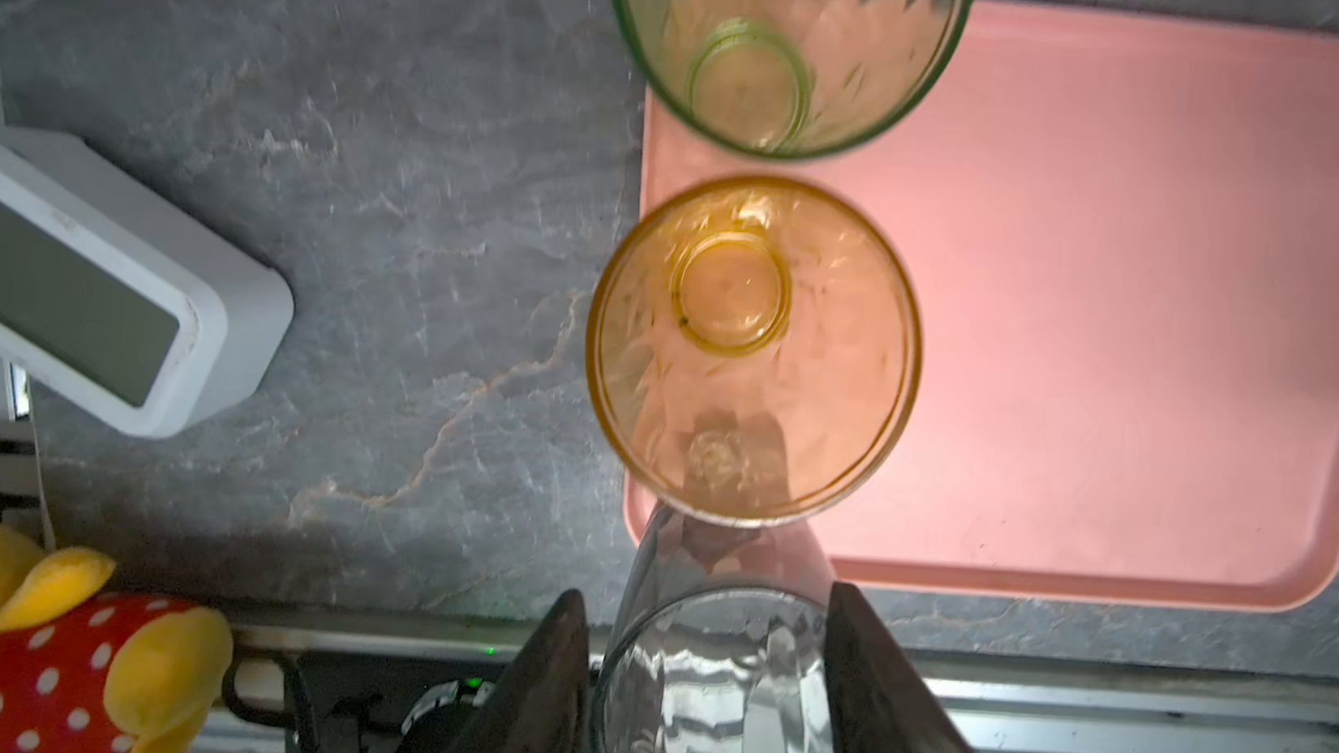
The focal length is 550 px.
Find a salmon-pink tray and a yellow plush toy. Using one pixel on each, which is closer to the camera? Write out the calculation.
Salmon-pink tray: at (1149, 195), depth ≈ 27.0 cm
Yellow plush toy: at (73, 692), depth ≈ 23.7 cm
Comparison: 23.7 < 27.0
Closer: yellow plush toy
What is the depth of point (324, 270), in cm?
27.2
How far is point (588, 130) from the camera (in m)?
0.264
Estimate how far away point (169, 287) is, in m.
0.222
